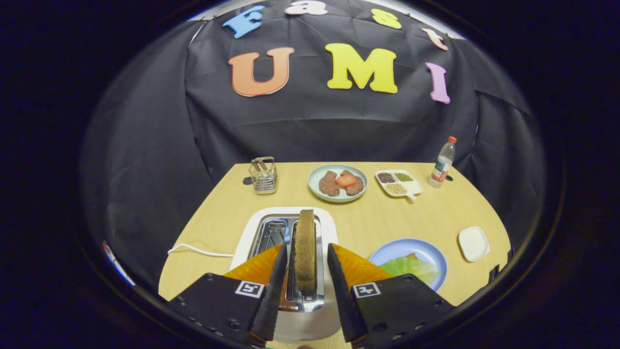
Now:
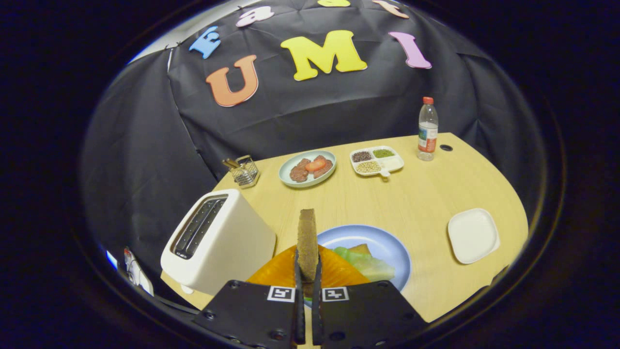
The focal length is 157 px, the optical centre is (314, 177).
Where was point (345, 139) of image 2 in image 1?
[357, 156]
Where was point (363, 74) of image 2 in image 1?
[391, 98]
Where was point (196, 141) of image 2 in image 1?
[195, 127]
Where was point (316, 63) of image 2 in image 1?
[353, 76]
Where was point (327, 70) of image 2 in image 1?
[361, 85]
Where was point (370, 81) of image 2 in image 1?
[395, 105]
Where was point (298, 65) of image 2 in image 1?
[335, 72]
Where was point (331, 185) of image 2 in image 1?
[365, 202]
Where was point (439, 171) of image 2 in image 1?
[445, 197]
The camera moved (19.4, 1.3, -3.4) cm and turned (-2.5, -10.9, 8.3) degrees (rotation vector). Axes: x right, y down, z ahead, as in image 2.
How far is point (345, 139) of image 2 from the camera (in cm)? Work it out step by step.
Match in image 1: (357, 156)
Lens distortion: too large to triangulate
Estimated depth: about 76.0 cm
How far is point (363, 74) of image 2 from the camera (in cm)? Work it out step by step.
Match in image 1: (391, 98)
Lens distortion: too large to triangulate
Estimated depth: about 54.5 cm
